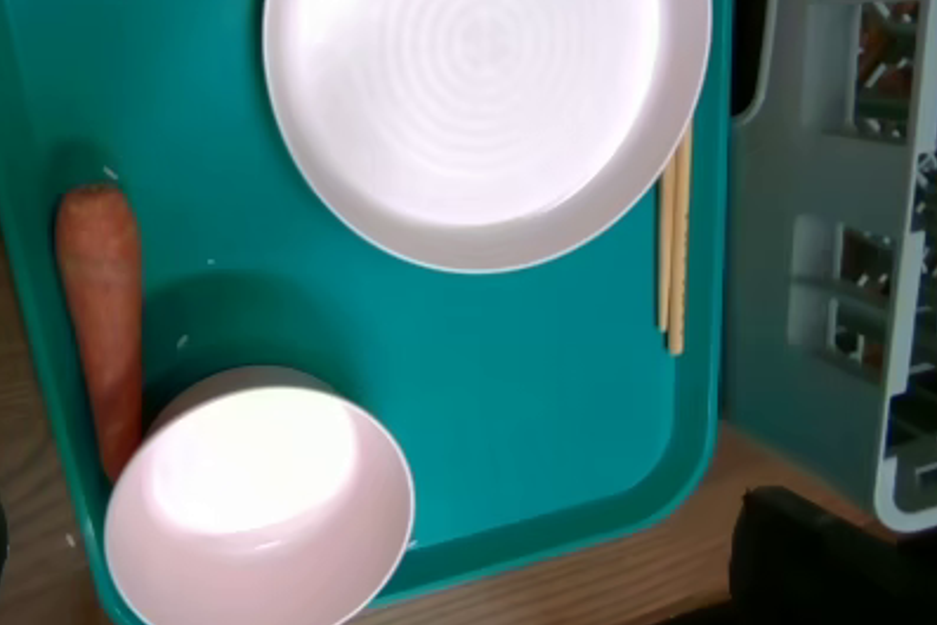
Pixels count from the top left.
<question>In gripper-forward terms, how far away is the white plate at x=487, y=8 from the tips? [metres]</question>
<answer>roughly 0.25 metres</answer>
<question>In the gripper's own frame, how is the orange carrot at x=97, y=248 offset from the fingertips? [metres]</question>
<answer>left: 0.10 metres / down: 0.05 metres / forward: 0.17 metres</answer>
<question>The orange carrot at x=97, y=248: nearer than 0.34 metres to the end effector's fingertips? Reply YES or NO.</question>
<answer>YES</answer>
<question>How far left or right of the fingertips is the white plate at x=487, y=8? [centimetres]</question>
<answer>right: 5 centimetres</answer>
